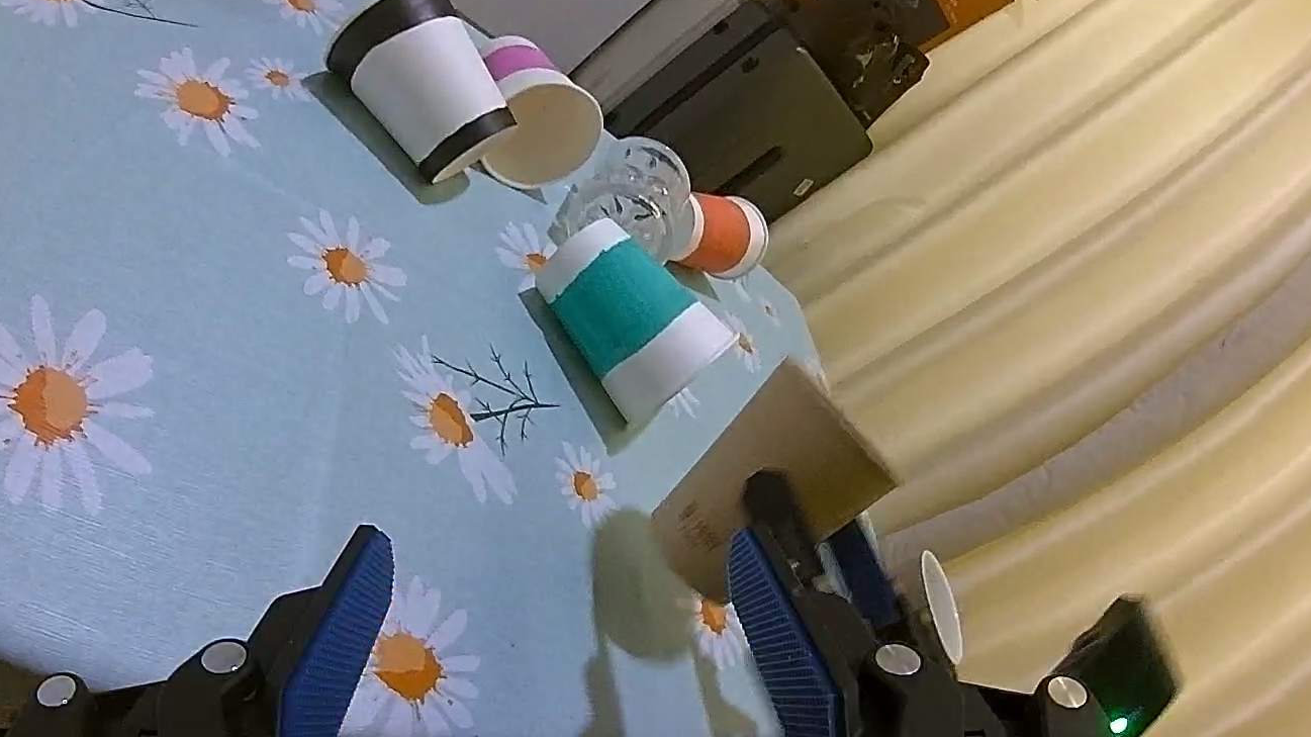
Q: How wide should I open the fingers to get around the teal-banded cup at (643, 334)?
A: 6.0 cm
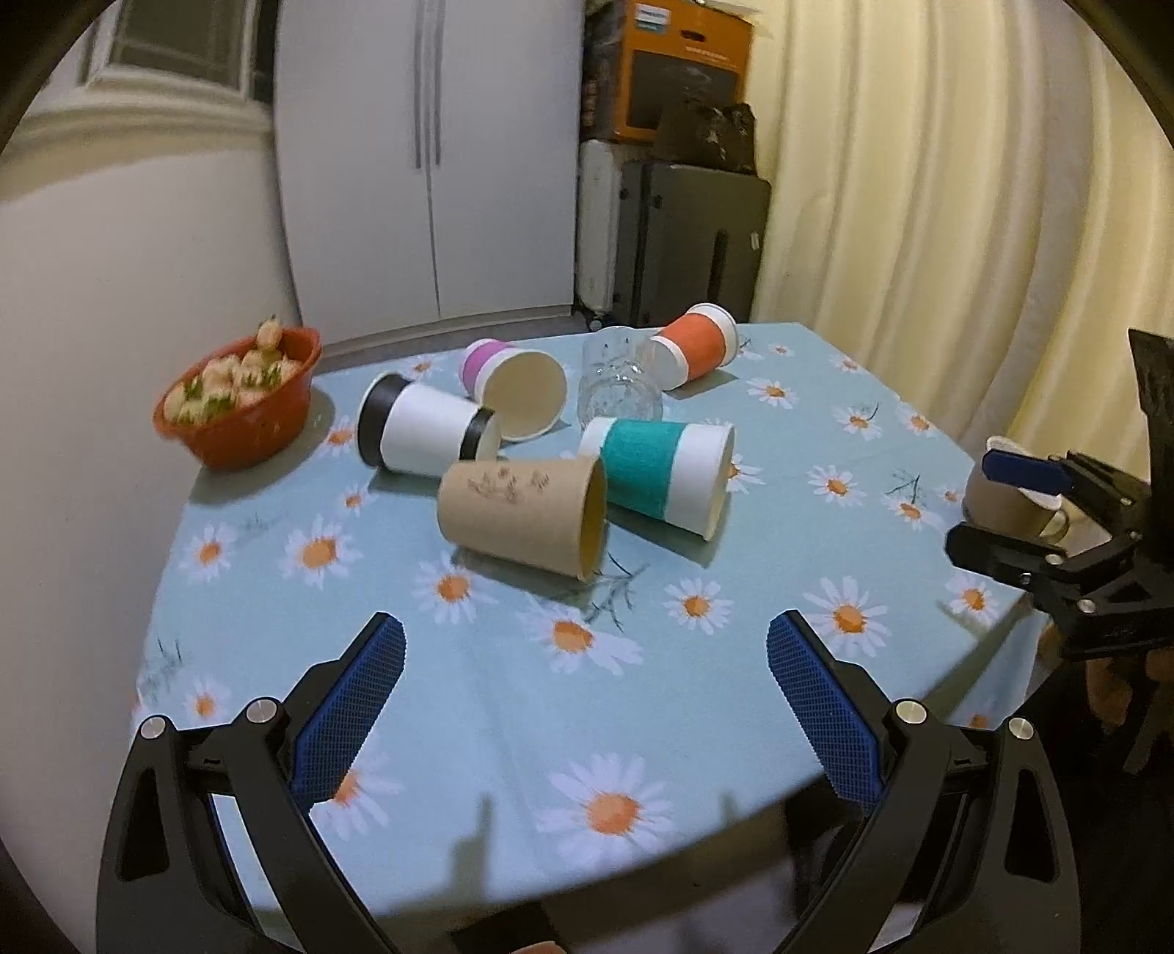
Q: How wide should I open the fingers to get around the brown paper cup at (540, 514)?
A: 5.6 cm
